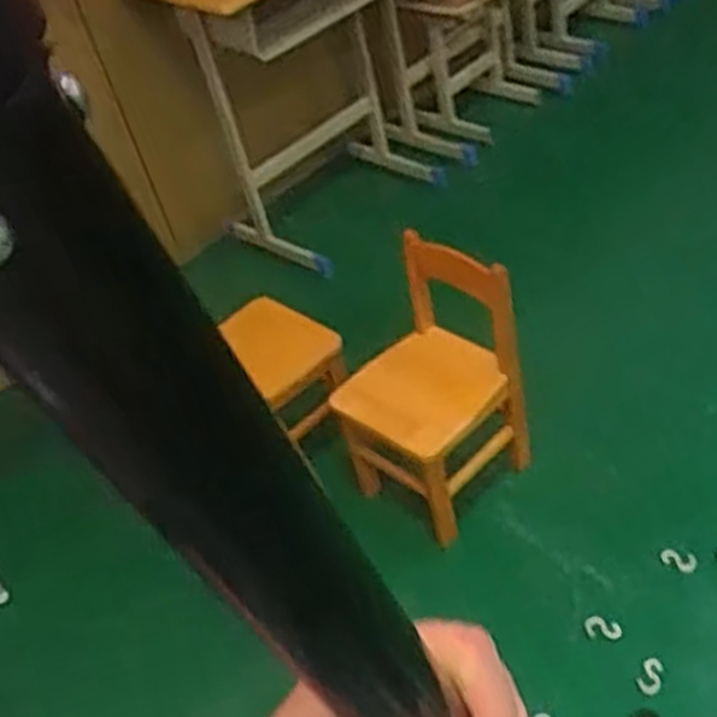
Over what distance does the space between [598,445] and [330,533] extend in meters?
2.017

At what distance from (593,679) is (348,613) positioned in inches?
59.27

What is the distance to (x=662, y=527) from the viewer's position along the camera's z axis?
82.13 inches

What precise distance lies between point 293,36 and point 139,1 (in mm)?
378

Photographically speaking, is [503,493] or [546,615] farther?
[503,493]

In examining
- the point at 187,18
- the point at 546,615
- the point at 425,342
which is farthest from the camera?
the point at 187,18

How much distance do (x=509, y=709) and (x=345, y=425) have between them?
1.565 metres

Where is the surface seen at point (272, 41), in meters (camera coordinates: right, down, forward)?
(-0.194, -0.734, 2.301)

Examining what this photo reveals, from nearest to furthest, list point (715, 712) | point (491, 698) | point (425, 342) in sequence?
point (491, 698) < point (715, 712) < point (425, 342)

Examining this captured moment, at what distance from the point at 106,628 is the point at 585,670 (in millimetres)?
1058

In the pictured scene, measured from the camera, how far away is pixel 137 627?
2.121 meters

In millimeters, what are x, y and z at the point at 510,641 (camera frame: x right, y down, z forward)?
(272, 507, 1691)

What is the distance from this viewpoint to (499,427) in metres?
1.872

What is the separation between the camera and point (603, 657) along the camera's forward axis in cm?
163.8

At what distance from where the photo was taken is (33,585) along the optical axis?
211.3 centimetres

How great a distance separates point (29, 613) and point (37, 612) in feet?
0.055

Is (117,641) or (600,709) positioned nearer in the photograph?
(600,709)

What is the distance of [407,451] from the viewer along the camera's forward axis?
68.27 inches

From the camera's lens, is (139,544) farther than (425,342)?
Yes

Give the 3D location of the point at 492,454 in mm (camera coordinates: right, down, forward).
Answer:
(268, 193, 1901)

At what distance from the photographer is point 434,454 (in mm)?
1710

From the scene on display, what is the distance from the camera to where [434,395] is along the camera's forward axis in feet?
5.934

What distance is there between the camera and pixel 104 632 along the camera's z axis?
83.69 inches
